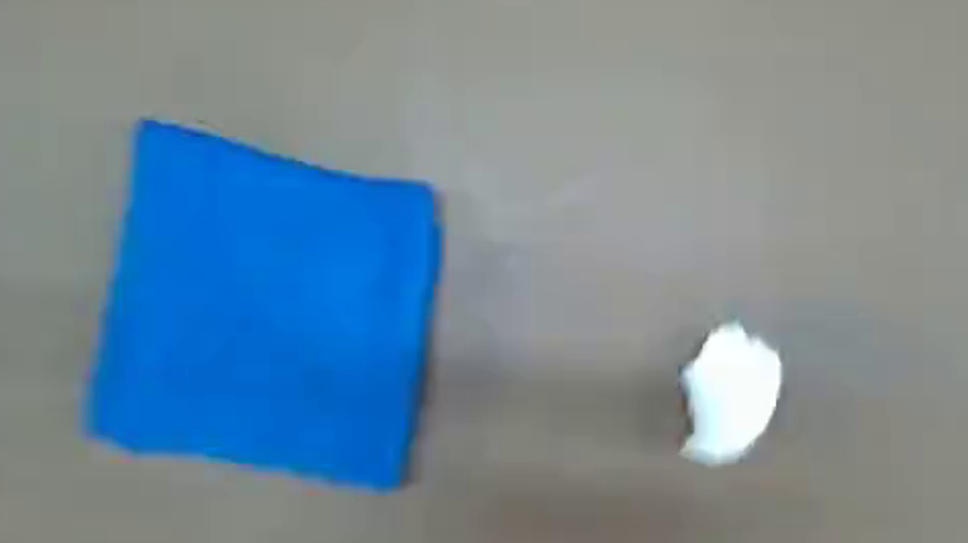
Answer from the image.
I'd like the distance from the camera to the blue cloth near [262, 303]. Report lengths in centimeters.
45.6 cm
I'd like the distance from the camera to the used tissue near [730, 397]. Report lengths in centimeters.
47.2 cm
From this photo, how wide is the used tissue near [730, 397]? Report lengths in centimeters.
6.1 cm
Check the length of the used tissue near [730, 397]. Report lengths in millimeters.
87 mm
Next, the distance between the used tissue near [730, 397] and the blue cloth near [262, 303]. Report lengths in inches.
11.0 in
